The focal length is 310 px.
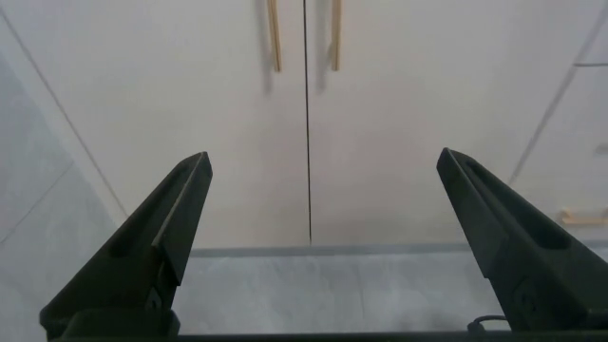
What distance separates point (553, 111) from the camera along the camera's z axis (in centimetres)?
51.0

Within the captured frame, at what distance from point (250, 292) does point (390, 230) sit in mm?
394

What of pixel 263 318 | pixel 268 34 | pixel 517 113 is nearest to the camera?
pixel 268 34

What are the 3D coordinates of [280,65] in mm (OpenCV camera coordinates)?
(-30, -155, 436)

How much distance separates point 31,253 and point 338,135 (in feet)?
1.690

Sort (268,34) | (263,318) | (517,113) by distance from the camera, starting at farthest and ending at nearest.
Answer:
(263,318), (517,113), (268,34)

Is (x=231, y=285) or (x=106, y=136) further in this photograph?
(x=231, y=285)

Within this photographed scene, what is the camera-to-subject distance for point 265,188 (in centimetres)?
61.9

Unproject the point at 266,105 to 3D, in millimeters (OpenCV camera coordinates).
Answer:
(-56, -109, 489)

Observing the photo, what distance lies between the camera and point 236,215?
672 millimetres

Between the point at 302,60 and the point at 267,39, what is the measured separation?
5.6 centimetres

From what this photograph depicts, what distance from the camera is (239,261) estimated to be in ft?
2.861

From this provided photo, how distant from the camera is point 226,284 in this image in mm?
820

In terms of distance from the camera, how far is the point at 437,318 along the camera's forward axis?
73.9cm

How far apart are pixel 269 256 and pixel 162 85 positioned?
57.1cm

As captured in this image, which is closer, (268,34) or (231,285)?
(268,34)

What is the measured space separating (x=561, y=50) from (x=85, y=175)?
0.815 metres

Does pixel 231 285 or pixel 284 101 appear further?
pixel 231 285

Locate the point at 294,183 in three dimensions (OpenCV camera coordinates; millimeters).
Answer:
(-16, 17, 611)

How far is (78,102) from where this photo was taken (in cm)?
47.4

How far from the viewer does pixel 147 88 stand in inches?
18.22

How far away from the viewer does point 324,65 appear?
0.445 m

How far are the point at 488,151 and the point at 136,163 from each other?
650 millimetres
